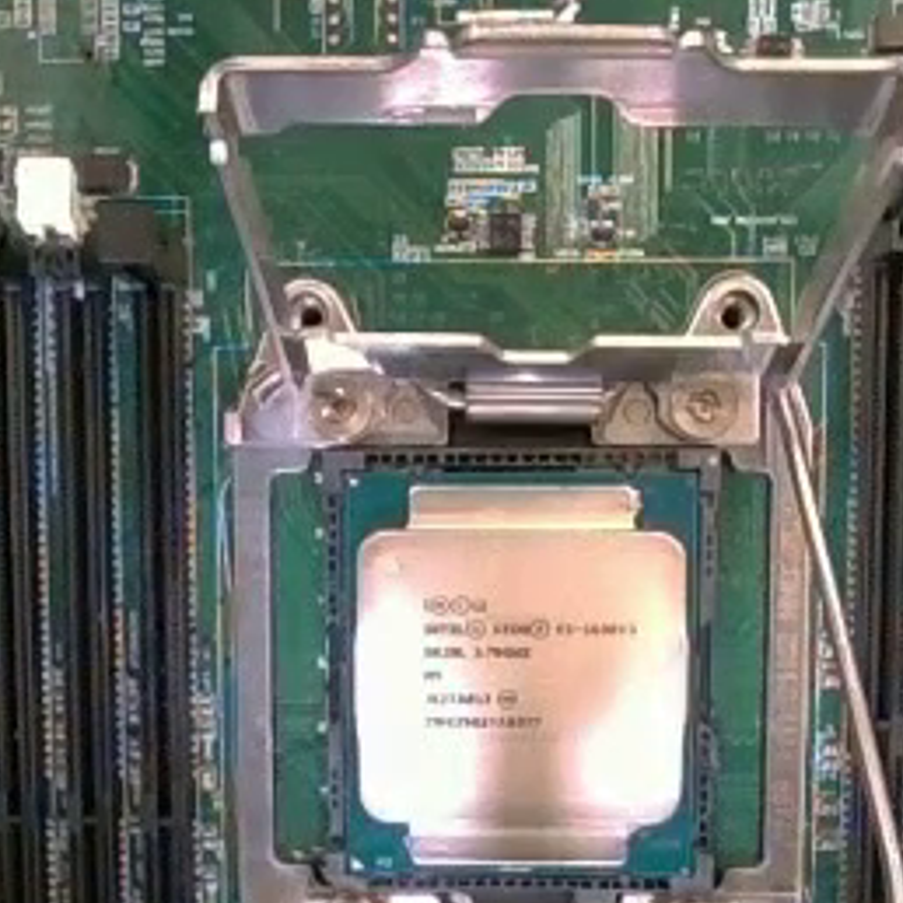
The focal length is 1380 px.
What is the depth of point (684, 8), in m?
0.18
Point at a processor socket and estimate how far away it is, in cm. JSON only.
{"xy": [526, 621], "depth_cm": 17.9}
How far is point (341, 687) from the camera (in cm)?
18.1
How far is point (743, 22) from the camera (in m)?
0.18
